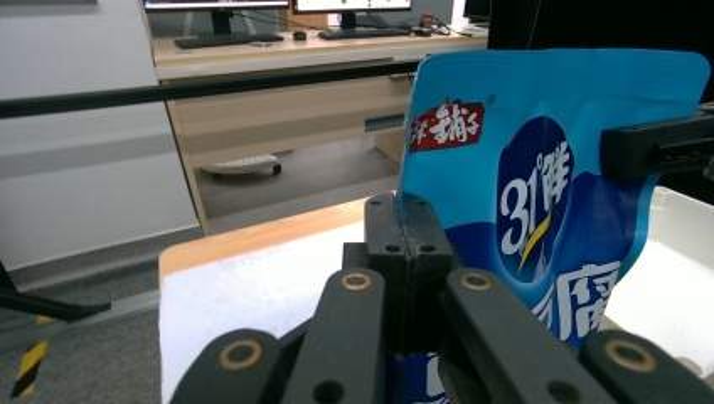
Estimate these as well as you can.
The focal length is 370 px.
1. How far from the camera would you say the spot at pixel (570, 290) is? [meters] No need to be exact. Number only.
0.18
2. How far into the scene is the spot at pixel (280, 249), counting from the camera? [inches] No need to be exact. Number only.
21
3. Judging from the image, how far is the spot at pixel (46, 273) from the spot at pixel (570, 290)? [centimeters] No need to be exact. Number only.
171
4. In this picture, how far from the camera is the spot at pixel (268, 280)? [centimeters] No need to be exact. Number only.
47
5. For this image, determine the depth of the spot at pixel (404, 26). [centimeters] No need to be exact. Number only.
189
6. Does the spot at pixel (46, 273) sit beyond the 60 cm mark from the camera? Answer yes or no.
Yes
